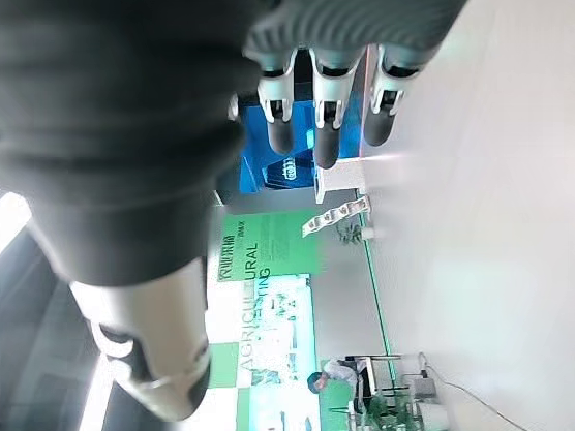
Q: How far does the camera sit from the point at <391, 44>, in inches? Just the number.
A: 3.3
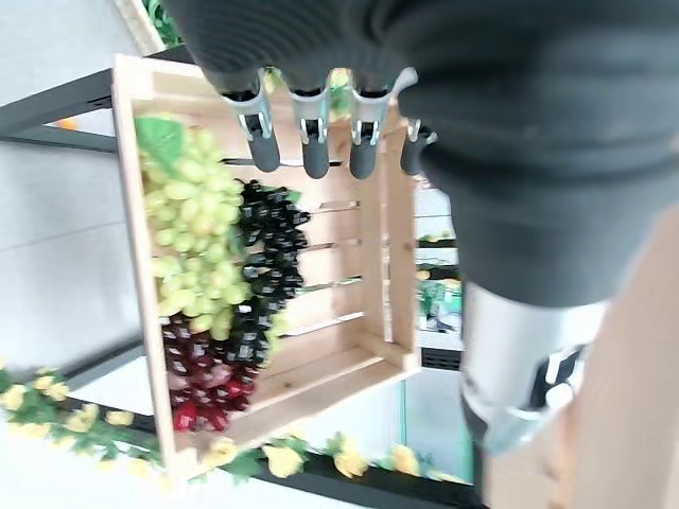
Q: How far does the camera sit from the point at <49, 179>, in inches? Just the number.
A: 30.2
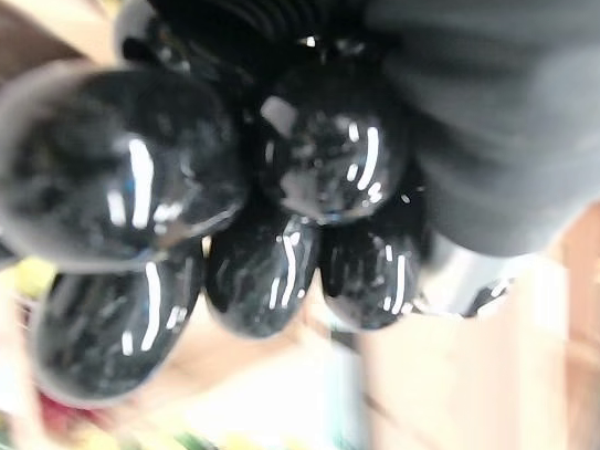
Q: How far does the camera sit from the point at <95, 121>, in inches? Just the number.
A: 1.9
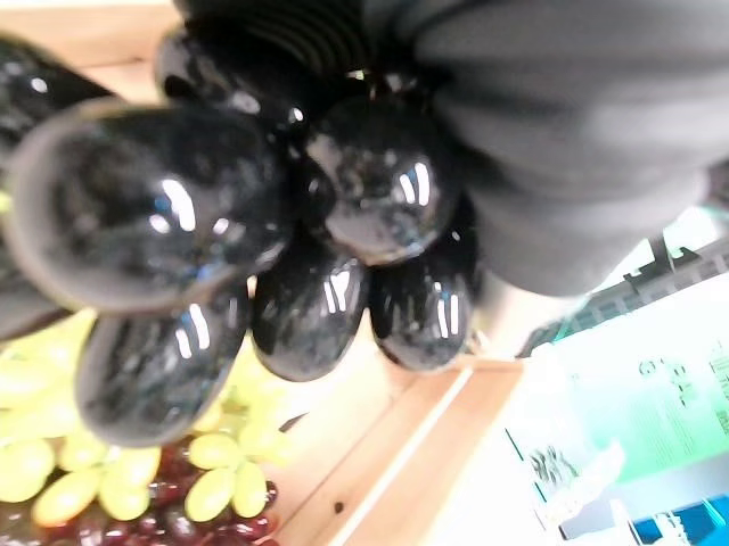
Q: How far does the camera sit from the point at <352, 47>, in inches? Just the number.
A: 2.5
